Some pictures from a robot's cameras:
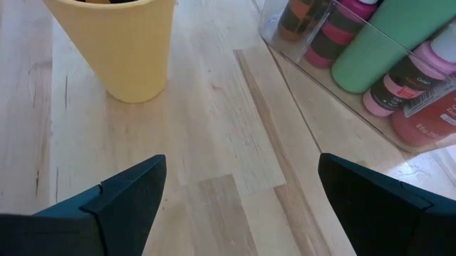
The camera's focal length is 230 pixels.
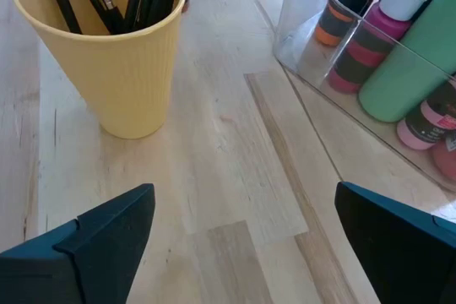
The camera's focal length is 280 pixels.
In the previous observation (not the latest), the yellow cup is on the left.
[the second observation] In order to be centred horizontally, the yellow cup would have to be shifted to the right.
